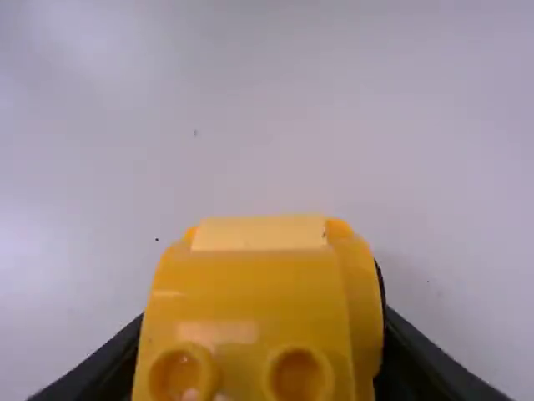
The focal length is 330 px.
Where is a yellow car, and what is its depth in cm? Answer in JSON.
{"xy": [250, 291], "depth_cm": 6.4}
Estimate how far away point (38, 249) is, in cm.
12.5
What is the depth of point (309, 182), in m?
0.13
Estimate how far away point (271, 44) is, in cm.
16.2
